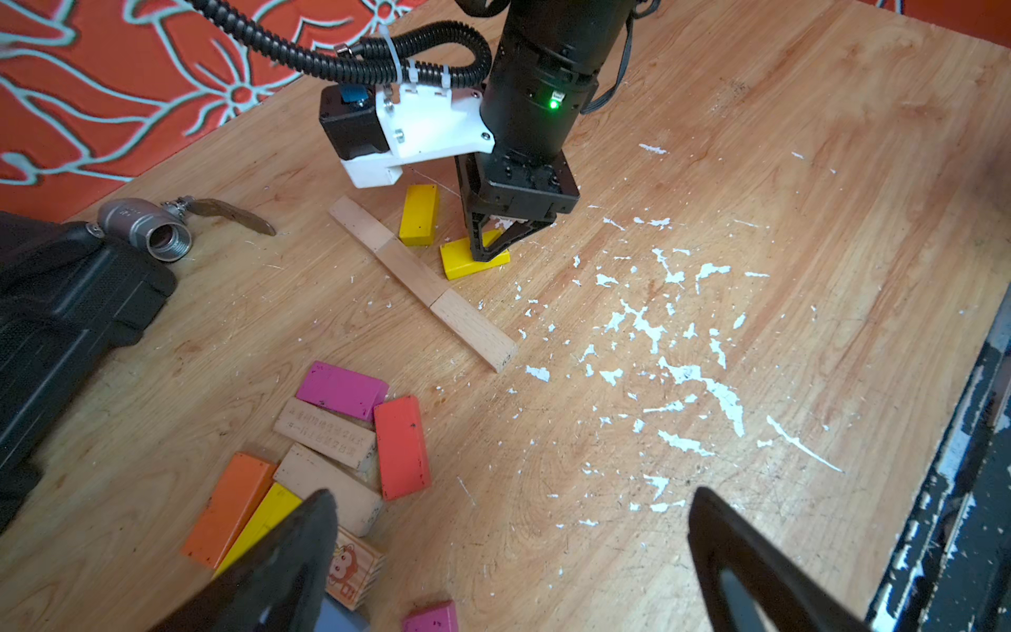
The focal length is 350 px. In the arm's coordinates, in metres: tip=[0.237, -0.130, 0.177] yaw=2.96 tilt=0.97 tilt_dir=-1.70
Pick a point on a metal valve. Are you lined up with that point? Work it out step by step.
Metal valve: at (147, 229)
Spot straight below the gripper: (531, 508)
Offset right in the image: about -0.333 m
Offset up in the image: about 0.203 m
Image right, in the arm's axes = (cos(yaw), sin(yaw)) = (cos(2.96), sin(2.96)) = (-0.984, 0.181)
Image up, in the arm's axes = (-sin(yaw), cos(yaw)) = (-0.181, -0.984)
Move = offset right * image right + offset up * image up = -0.333 * (-0.984, 0.181) + 0.203 * (-0.181, -0.984) = (0.291, -0.260) m
New position = tip + move = (0.237, -0.130) + (0.291, -0.260) = (0.528, -0.390) m
Length of the move = sqrt(0.291^2 + (-0.260)^2) = 0.390 m
Lined up (within 0.02 m)? 0.390 >= 0.02, so no
